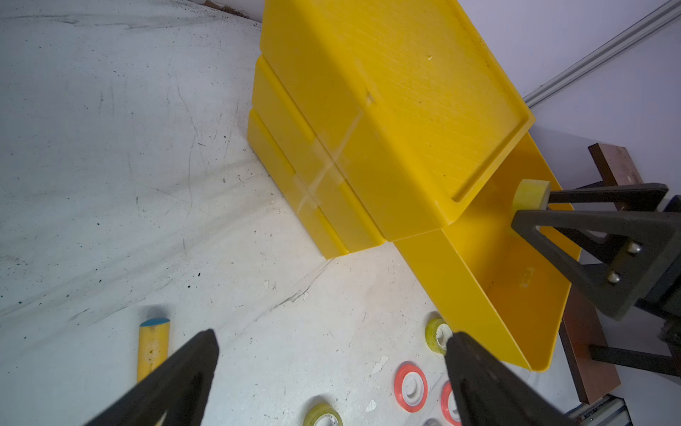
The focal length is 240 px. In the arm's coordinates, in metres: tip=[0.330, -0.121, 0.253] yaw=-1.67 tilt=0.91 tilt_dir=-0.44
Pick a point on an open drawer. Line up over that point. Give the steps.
Open drawer: at (461, 280)
Going straight down, the gripper lands at: (259, 321)
Offset right in the image ≈ 0.118 m
Offset up in the image ≈ 0.031 m
Image right, in the arm's axes = (cos(yaw), sin(yaw)) = (cos(-1.67), sin(-1.67)) = (-0.099, -0.995)
Image up, in the arm's axes = (-sin(yaw), cos(yaw)) = (0.995, -0.099)
Move = offset right * image right + offset up * image up = 0.118 * (-0.099, -0.995) + 0.031 * (0.995, -0.099) = (0.019, -0.120) m
New position = tip + move = (0.330, -0.121) + (0.019, -0.120) = (0.349, -0.241) m
Distance to move = sqrt(0.019^2 + (-0.120)^2) = 0.121 m
Lined up already (within 0.02 m)? 0.121 >= 0.02, so no
